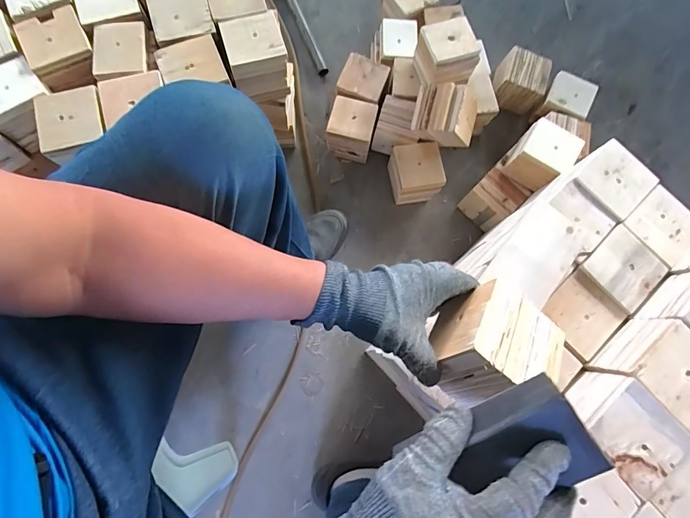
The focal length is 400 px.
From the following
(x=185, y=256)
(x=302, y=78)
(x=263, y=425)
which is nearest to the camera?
(x=185, y=256)

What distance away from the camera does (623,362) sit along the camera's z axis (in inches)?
18.88

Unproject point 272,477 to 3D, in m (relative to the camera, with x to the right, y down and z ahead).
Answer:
(-0.135, 0.404, 0.746)

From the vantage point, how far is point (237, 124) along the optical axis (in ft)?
1.170

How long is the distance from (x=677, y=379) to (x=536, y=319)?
0.217 m

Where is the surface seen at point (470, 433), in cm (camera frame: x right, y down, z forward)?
(9.5, 13.2, 30.5)

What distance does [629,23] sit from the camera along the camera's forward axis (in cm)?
106.6

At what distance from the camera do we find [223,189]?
361 millimetres

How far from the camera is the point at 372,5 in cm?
107.1

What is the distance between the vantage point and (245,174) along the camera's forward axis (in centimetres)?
37.1

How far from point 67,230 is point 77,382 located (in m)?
0.149

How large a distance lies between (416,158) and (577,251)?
38.0 centimetres

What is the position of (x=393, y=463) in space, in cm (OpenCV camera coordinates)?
(3.5, 14.8, 29.3)

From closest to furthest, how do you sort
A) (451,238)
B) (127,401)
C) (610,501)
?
(127,401)
(610,501)
(451,238)

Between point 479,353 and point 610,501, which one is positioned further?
point 610,501

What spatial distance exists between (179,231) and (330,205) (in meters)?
0.577

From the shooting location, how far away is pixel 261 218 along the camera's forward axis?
0.420 m

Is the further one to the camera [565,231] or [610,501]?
[565,231]

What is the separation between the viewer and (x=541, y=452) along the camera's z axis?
280mm

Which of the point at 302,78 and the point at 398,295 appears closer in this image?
the point at 398,295

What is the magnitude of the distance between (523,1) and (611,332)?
0.964 metres

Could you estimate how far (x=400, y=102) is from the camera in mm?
852

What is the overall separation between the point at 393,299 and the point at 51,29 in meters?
0.682
